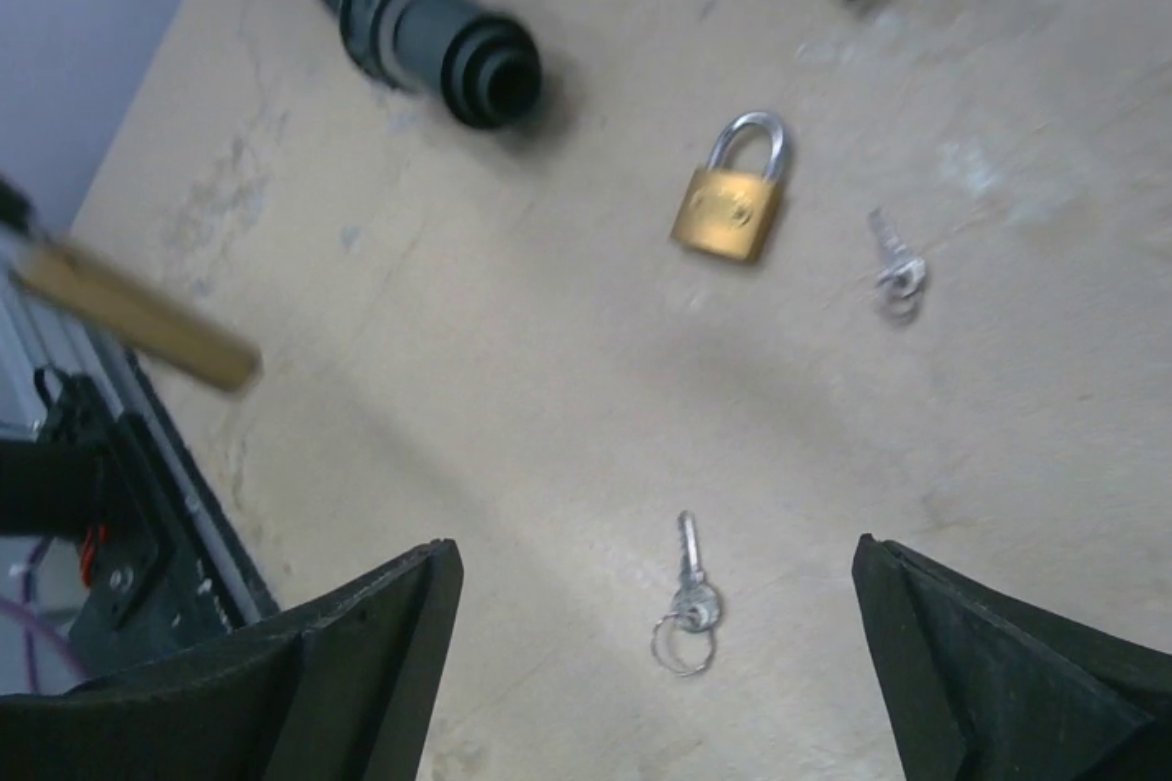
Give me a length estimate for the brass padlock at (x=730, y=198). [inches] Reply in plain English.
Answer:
It's about 2.4 inches long.
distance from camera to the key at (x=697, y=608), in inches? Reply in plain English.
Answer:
10.4 inches.
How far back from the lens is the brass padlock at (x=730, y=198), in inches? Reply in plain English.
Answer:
The depth is 10.8 inches.
